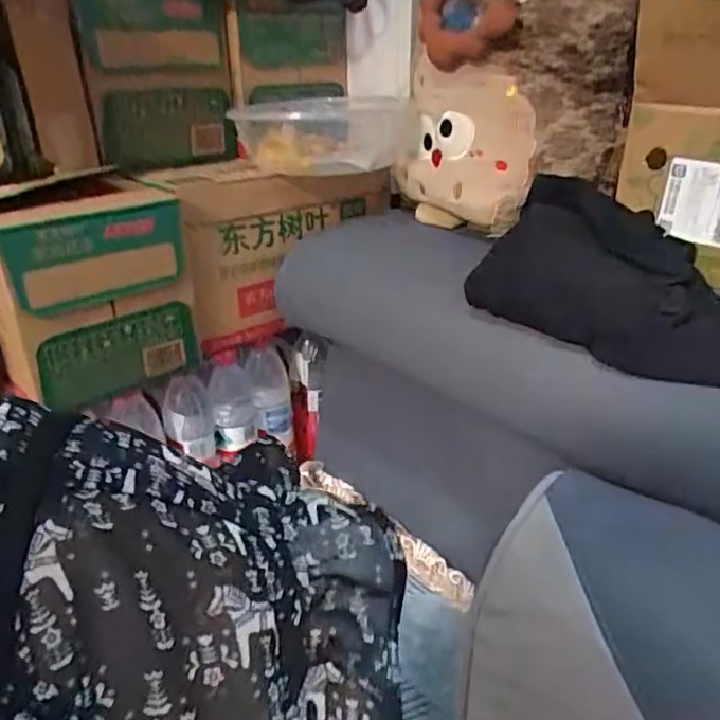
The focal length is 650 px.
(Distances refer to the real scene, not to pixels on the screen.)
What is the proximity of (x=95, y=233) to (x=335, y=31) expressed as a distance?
1.402ft

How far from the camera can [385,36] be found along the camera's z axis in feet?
2.932

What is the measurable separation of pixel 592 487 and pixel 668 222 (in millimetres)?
301

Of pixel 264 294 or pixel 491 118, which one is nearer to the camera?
pixel 491 118

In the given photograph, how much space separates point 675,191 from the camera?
2.071 feet

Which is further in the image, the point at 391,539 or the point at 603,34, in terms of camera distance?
the point at 603,34

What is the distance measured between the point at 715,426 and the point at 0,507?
50.4cm

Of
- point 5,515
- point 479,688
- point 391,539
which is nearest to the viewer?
point 5,515

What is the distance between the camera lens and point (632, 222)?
2.170 ft

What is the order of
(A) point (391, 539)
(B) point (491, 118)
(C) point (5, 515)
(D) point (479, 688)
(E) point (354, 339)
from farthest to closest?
1. (E) point (354, 339)
2. (B) point (491, 118)
3. (D) point (479, 688)
4. (A) point (391, 539)
5. (C) point (5, 515)

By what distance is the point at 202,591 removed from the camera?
153 mm

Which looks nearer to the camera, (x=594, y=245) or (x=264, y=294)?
(x=594, y=245)

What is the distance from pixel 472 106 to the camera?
2.242ft

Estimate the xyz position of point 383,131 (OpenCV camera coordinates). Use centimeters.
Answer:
(3.0, -28.3, 80.5)

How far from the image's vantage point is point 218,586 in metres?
0.154

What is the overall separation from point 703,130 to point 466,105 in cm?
22.8

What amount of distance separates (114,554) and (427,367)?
58.7 cm

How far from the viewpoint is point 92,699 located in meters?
0.135

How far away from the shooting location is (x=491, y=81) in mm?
670

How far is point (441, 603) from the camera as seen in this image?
2.521 feet

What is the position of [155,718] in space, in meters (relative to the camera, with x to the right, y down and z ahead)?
(-0.044, 0.076, 0.138)

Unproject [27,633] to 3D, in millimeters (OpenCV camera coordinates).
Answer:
(-71, 58, 138)

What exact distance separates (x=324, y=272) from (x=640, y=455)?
406 mm
